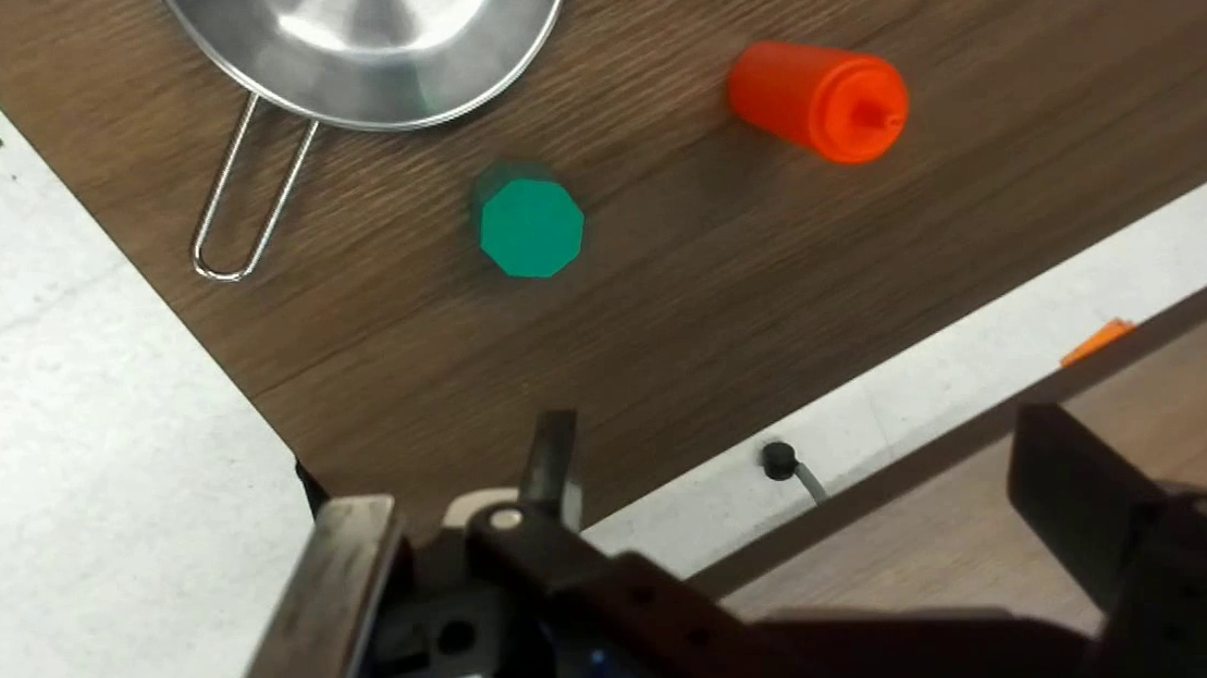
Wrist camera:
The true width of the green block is 4.8cm.
